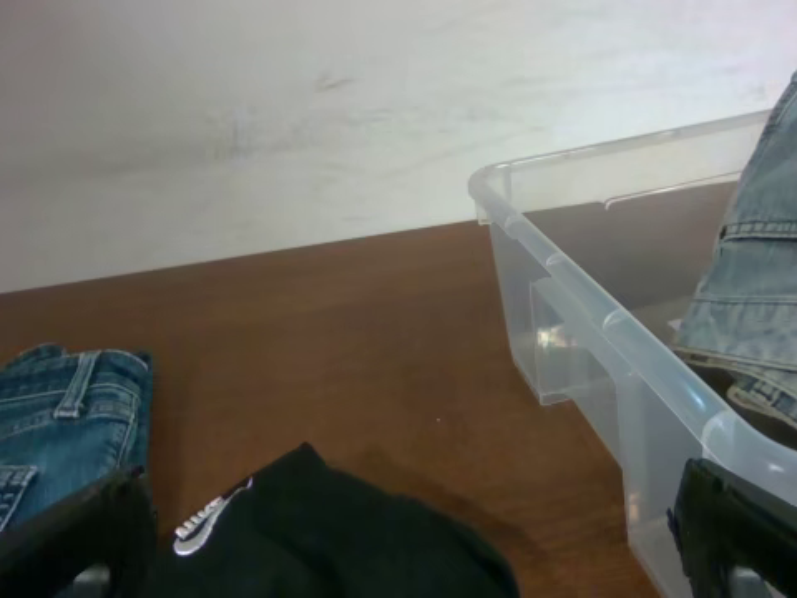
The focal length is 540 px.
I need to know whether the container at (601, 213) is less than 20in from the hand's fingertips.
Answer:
Yes.
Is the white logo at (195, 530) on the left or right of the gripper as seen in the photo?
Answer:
Left.
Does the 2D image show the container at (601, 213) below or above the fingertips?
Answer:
Above.
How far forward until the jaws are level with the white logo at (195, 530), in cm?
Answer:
About 9.5cm.
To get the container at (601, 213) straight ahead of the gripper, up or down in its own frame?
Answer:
Down.
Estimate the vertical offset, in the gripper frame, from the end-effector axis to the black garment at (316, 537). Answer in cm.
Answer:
Down 12.7cm.
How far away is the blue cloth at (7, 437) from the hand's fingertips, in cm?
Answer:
About 35.1cm.
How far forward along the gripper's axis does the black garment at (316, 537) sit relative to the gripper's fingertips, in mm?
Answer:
About 97mm.
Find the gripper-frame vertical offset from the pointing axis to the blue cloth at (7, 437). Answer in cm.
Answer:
Down 15.0cm.
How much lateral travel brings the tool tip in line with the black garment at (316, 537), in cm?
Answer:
Left 4.6cm.
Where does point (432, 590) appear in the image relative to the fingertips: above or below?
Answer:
Below.
